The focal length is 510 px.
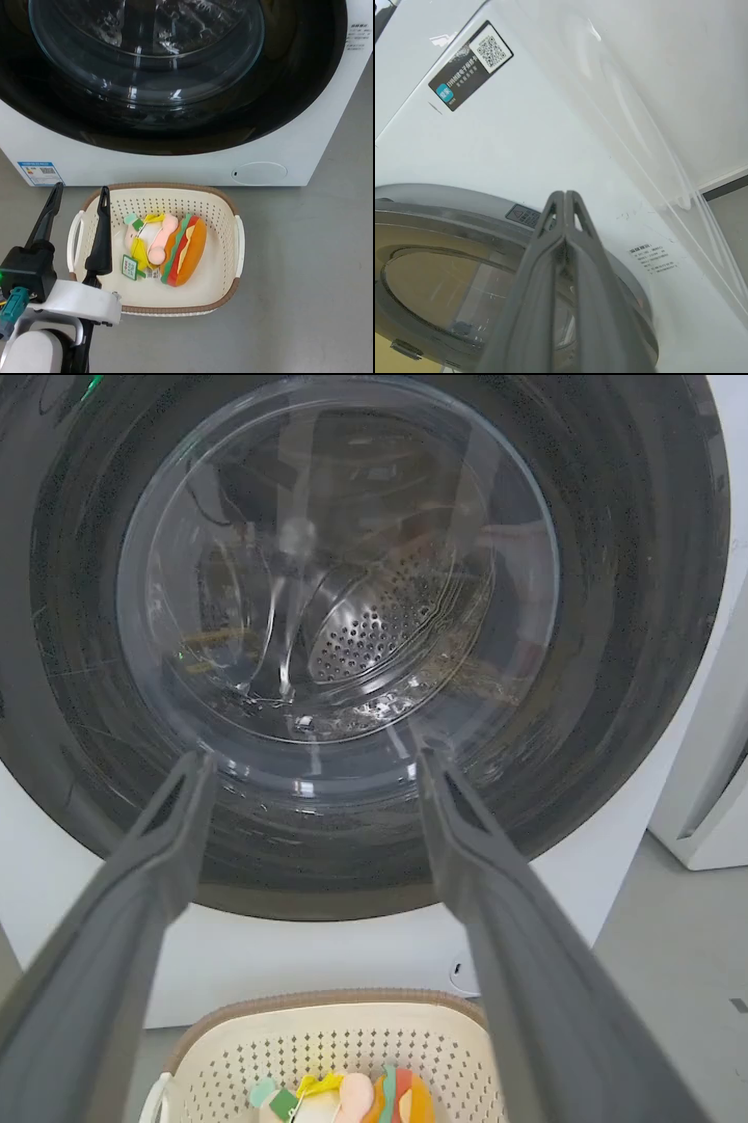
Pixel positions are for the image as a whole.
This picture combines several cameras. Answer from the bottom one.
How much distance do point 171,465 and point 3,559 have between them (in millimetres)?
113

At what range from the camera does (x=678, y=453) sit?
11.59 inches

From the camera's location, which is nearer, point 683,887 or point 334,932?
point 334,932

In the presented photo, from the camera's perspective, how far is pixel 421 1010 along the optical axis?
0.486m

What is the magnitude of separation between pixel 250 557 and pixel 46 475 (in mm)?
132

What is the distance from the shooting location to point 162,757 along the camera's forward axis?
0.373m

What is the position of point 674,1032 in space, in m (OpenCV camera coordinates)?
(0.358, 0.340, 0.635)

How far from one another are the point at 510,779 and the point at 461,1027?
24.2cm

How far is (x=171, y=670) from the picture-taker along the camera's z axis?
0.362 metres

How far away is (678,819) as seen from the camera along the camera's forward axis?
87.3cm

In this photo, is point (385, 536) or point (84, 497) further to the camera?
point (385, 536)

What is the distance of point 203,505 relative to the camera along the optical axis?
31.5 centimetres

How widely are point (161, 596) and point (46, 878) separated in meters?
0.268

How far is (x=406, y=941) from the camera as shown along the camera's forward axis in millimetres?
536

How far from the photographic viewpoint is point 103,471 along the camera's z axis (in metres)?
0.271

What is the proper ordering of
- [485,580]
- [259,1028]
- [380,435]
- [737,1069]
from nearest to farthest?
[380,435] → [485,580] → [259,1028] → [737,1069]

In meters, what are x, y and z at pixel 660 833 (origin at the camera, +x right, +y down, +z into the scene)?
(0.489, 0.145, 0.917)
